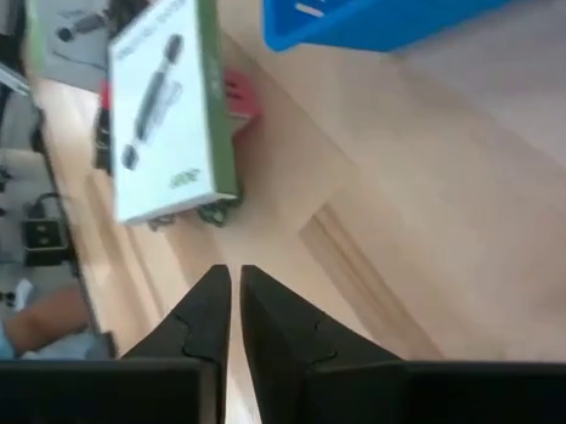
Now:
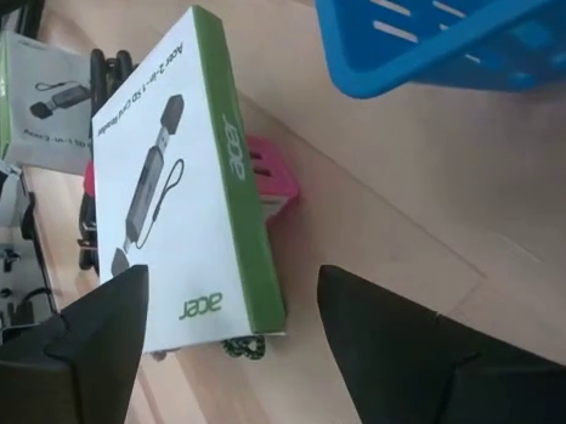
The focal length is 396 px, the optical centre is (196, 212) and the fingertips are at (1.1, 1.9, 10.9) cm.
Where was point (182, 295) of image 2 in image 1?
[172, 172]
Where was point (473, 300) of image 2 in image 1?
[349, 185]
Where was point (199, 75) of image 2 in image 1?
[193, 20]
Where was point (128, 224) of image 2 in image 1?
[136, 127]
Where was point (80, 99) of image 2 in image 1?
[95, 26]
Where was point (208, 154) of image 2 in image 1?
[195, 80]
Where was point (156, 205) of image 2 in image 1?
[157, 114]
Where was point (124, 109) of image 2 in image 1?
[137, 41]
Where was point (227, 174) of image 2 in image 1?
[208, 94]
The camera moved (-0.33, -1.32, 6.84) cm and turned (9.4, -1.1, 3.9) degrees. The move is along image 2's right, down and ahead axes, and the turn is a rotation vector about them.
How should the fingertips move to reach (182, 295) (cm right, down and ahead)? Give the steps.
Match in image 1: (172, 172)
Lens distortion: small
With the camera's turn undone = (172, 172) rotated by (-9.4, 1.1, -3.9) degrees = (179, 239)
Disparity in y = 239 - 295 = -56 px
Pixels from centre = 239 - 212 = 27 px
Depth = (focal length * move down - pixels from centre * move ahead) / disparity = (396 * (-1.32) - 27 * 6.84) / (-56) = (-522.72 - 184.68) / (-56) = -707.4 / (-56) = 12.6 cm
Right of the camera = (x - centre x) * depth / focal length = (182 - 196) * 12.6 / 396 = -0.4 cm
Down from the camera = (y - centre y) * depth / focal length = (295 - 212) * 12.6 / 396 = 2.6 cm
Offset = (right, down, depth) - fingertips = (-0.4, 2.6, 12.6) - (1.1, 1.9, 10.9) = (-1.5, 0.7, 1.7) cm
Is that point where the fingertips would close? maybe
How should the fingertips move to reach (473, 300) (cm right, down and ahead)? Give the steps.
Match in image 1: (349, 185)
Lens distortion: small
With the camera's turn undone = (349, 185) rotated by (-9.4, 1.1, -3.9) degrees = (358, 239)
Disparity in x = 358 - 473 = -115 px
Pixels from centre = 358 - 196 = 162 px
Depth = (focal length * move right - pixels from centre * move ahead) / disparity = (396 * (-0.33) - 162 * 6.84) / (-115) = (-130.68 - 1108.08) / (-115) = -1238.76 / (-115) = 10.8 cm
Right of the camera = (x - centre x) * depth / focal length = (473 - 196) * 10.8 / 396 = 7.6 cm
Down from the camera = (y - centre y) * depth / focal length = (300 - 212) * 10.8 / 396 = 2.4 cm
Offset = (right, down, depth) - fingertips = (7.6, 2.4, 10.8) - (1.1, 1.9, 10.9) = (6.5, 0.5, -0.1) cm
Is that point where the fingertips would close? no
